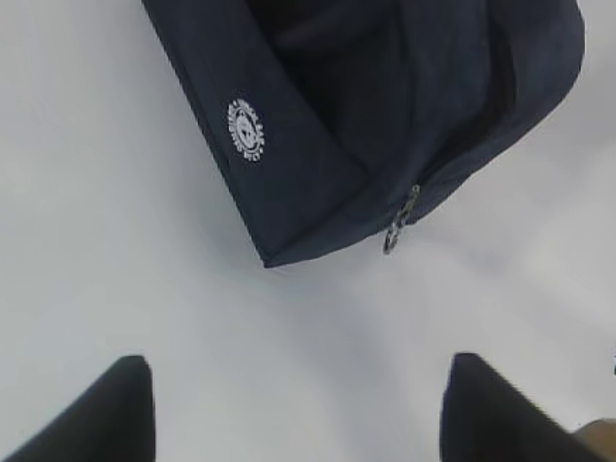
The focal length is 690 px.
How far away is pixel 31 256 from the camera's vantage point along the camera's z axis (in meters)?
0.38

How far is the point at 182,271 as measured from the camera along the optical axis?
403 mm

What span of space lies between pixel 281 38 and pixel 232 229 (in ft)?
0.45

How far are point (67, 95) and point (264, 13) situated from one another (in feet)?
0.49

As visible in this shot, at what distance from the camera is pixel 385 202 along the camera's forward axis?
1.067 feet

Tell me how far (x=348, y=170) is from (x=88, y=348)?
0.17m

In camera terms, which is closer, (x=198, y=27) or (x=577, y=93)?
(x=198, y=27)

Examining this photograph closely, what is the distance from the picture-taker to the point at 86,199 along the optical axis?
0.40 meters

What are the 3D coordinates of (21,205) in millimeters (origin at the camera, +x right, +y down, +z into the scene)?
(-159, -14, 383)

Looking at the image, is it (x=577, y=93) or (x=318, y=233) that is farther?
(x=577, y=93)

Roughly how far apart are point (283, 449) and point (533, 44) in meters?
0.25

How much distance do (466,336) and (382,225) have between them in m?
0.12

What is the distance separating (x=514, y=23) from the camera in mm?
278

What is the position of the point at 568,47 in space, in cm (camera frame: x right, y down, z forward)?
(11.2, -7.9, 30.5)

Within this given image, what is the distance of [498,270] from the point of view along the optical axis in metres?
0.48

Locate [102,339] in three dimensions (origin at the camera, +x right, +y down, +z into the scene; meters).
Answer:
(-0.112, 0.059, 0.378)

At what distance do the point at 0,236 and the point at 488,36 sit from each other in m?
0.27

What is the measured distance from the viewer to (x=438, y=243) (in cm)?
46.8

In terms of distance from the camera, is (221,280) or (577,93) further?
(577,93)

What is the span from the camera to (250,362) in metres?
0.40

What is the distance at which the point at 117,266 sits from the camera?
392mm
